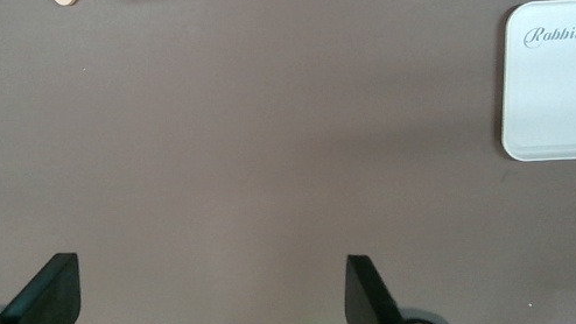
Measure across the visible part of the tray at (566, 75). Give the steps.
Real size ~ 22.1 cm
Edge pixels: (555, 0), (555, 160)
Size in pixels = 160 - 0 = 160 px
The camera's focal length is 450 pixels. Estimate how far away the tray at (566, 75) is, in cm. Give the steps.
Depth = focal length * real size / size in pixels = 450 * 22.1 / 160 = 62.2 cm
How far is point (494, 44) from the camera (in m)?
0.616
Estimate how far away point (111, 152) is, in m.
0.669
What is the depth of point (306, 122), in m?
0.648
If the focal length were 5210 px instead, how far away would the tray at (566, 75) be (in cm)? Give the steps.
Depth = focal length * real size / size in pixels = 5210 * 22.1 / 160 = 719.6 cm
